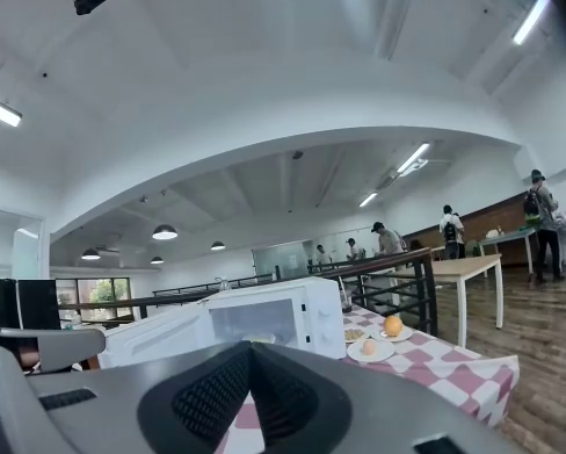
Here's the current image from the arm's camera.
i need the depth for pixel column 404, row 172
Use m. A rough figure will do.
3.6
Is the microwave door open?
Yes, it is open.
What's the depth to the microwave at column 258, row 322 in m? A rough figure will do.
0.5
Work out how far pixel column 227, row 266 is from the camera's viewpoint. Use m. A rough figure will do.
4.1
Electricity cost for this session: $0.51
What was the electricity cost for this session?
The electricity cost for this session was $0.51.
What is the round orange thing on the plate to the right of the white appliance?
It looks like an orange fruit.
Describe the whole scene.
A gripper reaches toward a table with a checkered cloth, a white microwave and plates of food in a large room with white walls and a wooden floor. Several people stand in the background near other tables, beyond a dark railing. Lights hang from the white ceiling.
